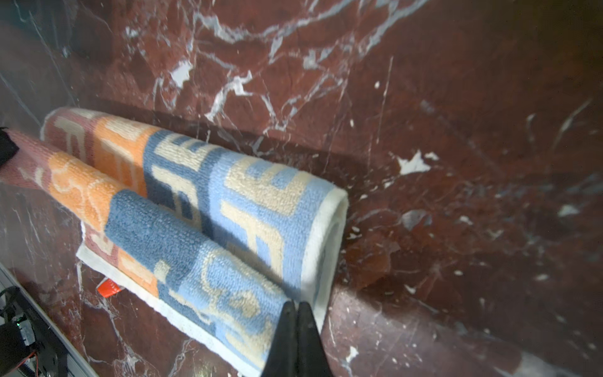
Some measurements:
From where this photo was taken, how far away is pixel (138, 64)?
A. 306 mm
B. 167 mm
B.

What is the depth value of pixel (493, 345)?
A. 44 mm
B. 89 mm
B.

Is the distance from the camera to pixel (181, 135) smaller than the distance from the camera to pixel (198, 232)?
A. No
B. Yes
A.

